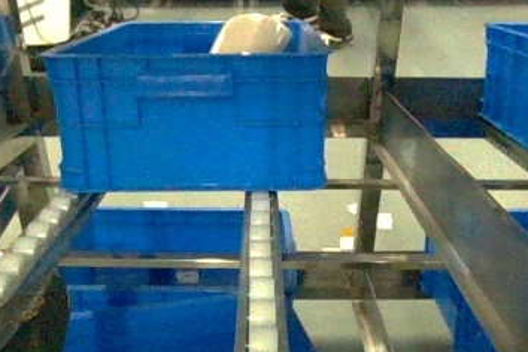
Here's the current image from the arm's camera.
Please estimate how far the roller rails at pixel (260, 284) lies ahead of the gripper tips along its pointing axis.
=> 32.8 centimeters
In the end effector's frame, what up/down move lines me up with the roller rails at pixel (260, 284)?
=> 30.2 centimeters down
